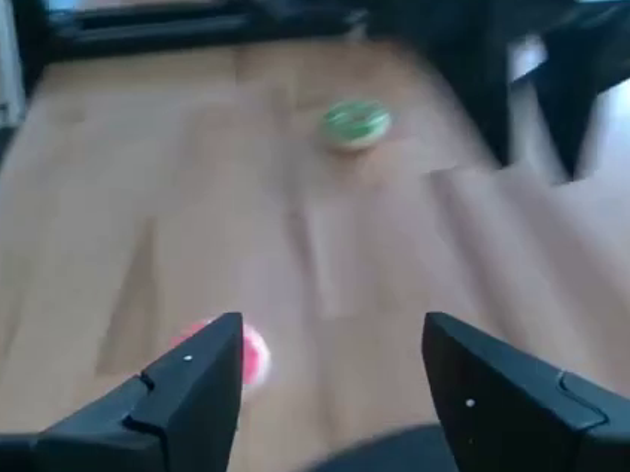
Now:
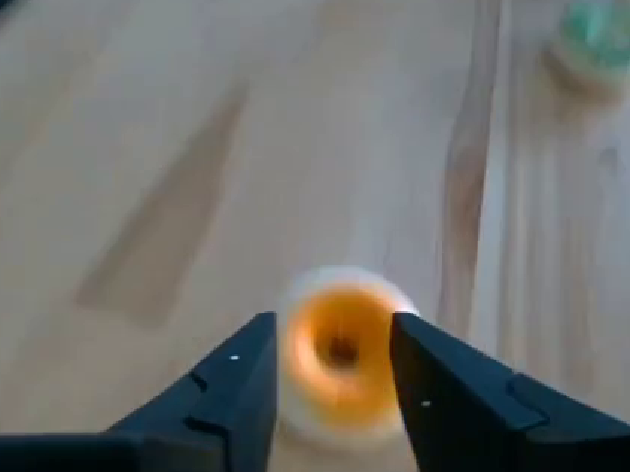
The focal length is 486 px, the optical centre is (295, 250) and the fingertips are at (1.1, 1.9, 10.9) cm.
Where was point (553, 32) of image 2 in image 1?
[317, 131]
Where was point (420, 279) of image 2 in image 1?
[290, 302]
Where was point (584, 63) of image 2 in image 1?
[341, 141]
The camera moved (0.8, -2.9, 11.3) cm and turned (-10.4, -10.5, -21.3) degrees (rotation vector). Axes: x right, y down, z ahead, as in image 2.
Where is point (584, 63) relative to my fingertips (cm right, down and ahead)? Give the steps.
Same point in image 1: (341, 141)
Lens distortion: small
Corrected for the turn = (341, 141) rotated by (10.4, 10.5, 21.3) degrees = (495, 83)
Parallax in x = 495 − 584 = -89 px
Pixels from centre = 495 − 295 = 200 px
Depth = (focal length × move right − pixels from centre × move ahead) ÷ parallax = (486 × 0.8 − 200 × 11.3) ÷ (-89) = (388.8 − 2260) ÷ (-89) = -1871.2 ÷ (-89) = 21.0 cm
Right of the camera ≈ 12.6 cm
Down from the camera ≈ -8.2 cm
From the fingertips = (right, down, depth) − fingertips = (12.6, -8.2, 21.0) − (1.1, 1.9, 10.9) = (11.5, -10.1, 10.1) cm
Between the fingers? no
